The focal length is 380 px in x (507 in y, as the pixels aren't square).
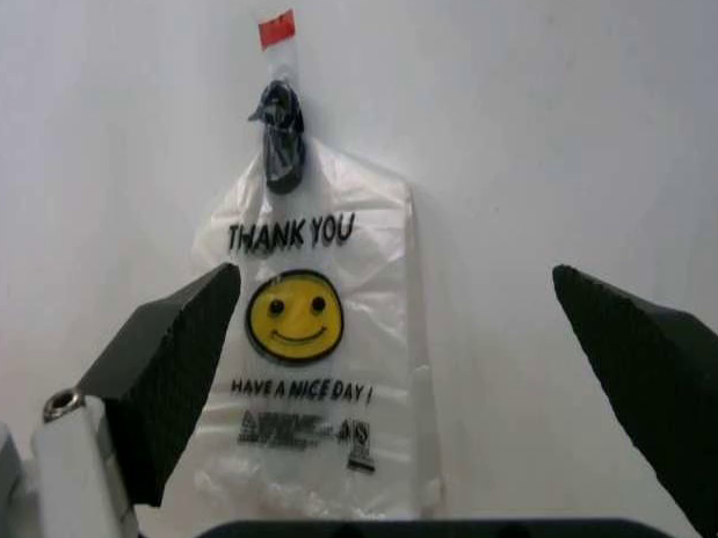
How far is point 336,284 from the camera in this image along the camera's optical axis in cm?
45.4

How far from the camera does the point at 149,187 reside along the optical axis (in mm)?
562

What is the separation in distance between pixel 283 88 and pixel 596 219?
1.211ft

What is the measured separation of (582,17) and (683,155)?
14.0cm

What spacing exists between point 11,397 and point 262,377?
58.9 cm

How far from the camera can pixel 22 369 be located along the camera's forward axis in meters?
0.690

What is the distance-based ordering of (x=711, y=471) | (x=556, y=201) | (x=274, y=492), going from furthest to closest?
(x=274, y=492)
(x=556, y=201)
(x=711, y=471)

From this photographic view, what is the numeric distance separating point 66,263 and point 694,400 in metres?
0.793

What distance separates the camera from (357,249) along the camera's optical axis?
0.434 m

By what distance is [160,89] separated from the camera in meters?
0.542

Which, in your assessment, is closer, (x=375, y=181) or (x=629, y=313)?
(x=629, y=313)

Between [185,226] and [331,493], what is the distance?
346 millimetres

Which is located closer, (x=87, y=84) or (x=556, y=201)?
(x=556, y=201)

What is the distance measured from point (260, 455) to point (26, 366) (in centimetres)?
52.4

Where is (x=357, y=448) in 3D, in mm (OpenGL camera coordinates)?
(-1, -161, -452)

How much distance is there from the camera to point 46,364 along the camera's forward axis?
2.190 feet

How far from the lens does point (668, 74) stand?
358mm

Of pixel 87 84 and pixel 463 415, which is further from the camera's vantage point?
pixel 87 84

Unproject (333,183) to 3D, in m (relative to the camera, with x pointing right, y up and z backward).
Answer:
(-0.030, 0.077, -0.451)

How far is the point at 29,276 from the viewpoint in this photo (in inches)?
26.11

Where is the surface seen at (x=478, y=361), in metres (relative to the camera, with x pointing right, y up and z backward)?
(0.138, -0.079, -0.434)

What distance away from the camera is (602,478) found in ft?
1.324

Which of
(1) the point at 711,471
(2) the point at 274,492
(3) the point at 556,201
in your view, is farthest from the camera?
(2) the point at 274,492
